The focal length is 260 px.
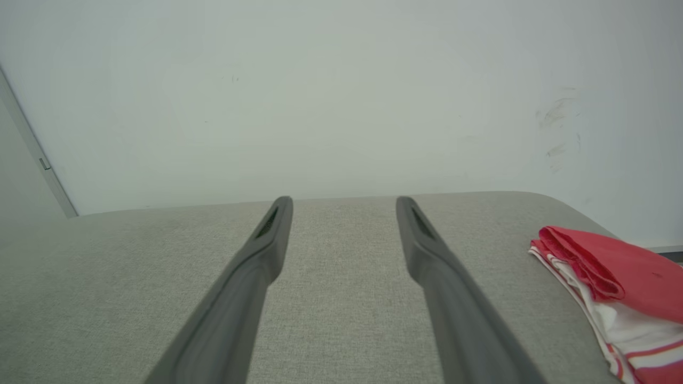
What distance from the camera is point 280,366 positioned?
21.8cm

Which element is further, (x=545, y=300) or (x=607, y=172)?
(x=607, y=172)

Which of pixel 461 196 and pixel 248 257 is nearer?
pixel 248 257

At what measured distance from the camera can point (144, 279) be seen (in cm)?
33.2

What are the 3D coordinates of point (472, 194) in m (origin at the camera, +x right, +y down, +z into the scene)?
(0.250, 0.013, 0.492)

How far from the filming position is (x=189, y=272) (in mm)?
334

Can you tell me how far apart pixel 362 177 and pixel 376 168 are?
4.4cm

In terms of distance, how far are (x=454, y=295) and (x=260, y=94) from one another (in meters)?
0.66

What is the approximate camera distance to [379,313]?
255mm

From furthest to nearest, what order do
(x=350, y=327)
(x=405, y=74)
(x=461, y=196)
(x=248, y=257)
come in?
1. (x=405, y=74)
2. (x=461, y=196)
3. (x=350, y=327)
4. (x=248, y=257)

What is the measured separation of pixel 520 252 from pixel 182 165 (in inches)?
30.93

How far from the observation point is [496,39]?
0.55m

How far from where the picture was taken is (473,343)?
0.188ft

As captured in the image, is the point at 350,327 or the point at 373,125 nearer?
the point at 350,327

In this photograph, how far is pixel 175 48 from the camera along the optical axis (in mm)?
610

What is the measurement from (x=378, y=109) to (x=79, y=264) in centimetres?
61.7

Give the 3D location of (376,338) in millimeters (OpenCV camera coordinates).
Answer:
(33, 135, 233)

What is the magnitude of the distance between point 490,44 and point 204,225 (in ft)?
2.22

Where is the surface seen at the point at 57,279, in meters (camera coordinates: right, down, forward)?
(-0.398, 0.130, 0.347)

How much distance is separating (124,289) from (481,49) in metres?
0.75

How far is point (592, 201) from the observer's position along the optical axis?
2.151 ft

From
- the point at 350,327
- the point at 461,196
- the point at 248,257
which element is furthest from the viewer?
the point at 461,196

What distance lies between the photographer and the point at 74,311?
11.34 inches
